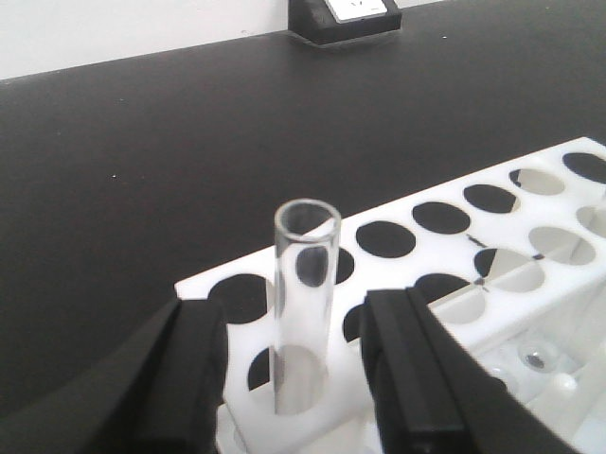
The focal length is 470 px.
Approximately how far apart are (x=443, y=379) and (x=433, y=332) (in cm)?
1.4

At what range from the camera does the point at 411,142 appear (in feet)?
1.413

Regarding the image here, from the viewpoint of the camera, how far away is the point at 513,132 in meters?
0.442

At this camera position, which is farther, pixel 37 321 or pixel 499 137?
pixel 499 137

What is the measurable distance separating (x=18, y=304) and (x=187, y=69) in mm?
381

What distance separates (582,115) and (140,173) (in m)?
0.426

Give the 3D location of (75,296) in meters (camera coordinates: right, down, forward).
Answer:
(-0.131, 0.055, 0.284)

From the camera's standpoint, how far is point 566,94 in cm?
50.8

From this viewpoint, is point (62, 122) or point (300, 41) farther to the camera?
point (300, 41)

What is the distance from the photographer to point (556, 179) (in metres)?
0.216

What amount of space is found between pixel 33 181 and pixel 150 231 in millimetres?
128

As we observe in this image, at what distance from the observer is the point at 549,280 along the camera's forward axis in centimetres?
16.4

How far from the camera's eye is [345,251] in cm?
17.6

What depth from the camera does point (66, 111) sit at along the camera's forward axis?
0.491 meters

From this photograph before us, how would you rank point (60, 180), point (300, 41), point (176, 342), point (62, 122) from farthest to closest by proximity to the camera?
point (300, 41), point (62, 122), point (60, 180), point (176, 342)

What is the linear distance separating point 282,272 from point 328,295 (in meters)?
0.015

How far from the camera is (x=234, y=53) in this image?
2.059ft

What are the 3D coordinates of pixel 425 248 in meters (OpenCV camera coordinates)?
(0.050, 0.016, 0.175)

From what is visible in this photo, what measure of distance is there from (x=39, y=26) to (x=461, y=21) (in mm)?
589

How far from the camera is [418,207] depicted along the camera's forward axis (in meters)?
0.201

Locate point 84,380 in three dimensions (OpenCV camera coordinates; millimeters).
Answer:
(-35, 29, 79)

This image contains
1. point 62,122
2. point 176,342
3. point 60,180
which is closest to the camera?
point 176,342

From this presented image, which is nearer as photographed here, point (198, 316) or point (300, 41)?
point (198, 316)
